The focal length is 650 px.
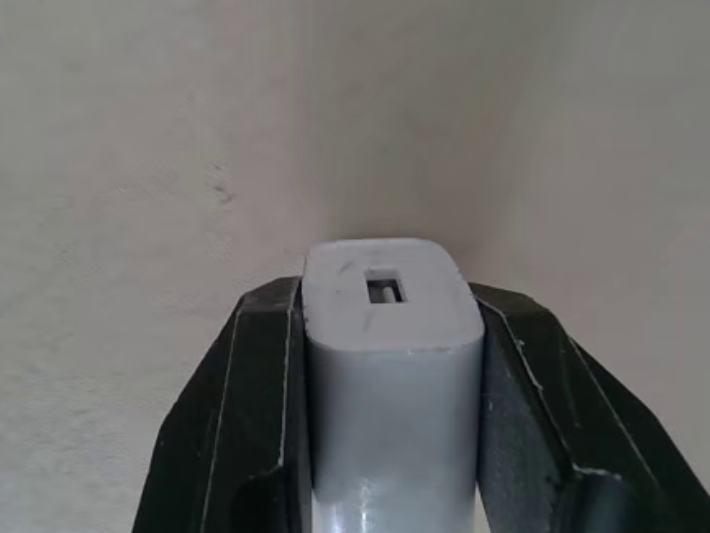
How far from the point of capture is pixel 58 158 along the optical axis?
10.0 cm

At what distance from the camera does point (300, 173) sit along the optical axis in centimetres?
10.5

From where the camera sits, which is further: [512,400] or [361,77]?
[361,77]

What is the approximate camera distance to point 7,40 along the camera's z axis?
0.092 meters

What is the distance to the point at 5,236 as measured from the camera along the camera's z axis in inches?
4.17

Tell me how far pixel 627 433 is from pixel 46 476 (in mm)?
113

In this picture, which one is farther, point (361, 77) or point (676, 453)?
point (361, 77)

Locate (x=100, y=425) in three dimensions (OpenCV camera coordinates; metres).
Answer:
(-0.049, 0.031, 0.125)

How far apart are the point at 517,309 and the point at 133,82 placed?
0.065m

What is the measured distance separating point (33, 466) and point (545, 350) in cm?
10.6

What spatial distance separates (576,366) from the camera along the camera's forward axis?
73 mm

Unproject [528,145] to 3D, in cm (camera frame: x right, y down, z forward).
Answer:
(2.8, -2.0, 10.4)

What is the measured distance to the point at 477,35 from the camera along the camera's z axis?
0.315 ft

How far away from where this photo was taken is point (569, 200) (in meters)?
0.108

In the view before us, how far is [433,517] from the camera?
8.5 cm

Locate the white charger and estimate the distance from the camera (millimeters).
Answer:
[389,338], 78 millimeters

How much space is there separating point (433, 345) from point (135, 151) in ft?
0.187
